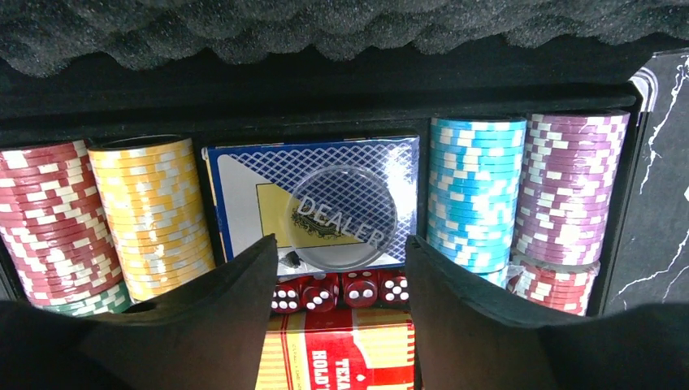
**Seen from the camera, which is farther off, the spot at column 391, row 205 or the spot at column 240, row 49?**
The spot at column 391, row 205.

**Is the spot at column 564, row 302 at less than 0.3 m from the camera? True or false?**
True.

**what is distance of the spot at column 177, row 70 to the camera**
0.126 m.

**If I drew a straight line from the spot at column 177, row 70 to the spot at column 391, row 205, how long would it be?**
0.101 m.

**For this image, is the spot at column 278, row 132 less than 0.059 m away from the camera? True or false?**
False.

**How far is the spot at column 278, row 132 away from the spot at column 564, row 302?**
0.154 m.

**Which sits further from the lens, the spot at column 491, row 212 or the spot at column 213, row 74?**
The spot at column 491, row 212.

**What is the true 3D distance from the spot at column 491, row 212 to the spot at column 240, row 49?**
0.117 m.

